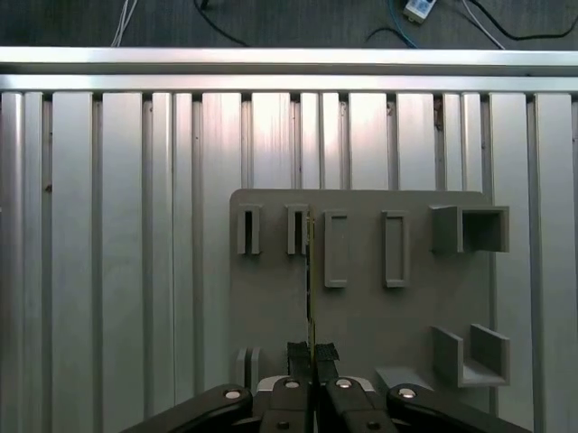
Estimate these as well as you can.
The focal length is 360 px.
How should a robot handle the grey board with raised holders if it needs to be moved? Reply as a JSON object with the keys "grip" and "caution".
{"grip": "hold the flat board by its outer edges", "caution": "avoid pulling on or knocking the raised holders"}

So how far away from us is the surface at x=548, y=355 in this picture?
about 0.293 m

Depth estimate for the surface at x=161, y=124, please.
about 0.288 m

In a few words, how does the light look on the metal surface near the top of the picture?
Bright, with shiny reflections

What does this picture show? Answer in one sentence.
A dark gripper reaches over a grey board with raised rectangular holders, which lies on a ribbed silver metal table with some cables beyond its edge.

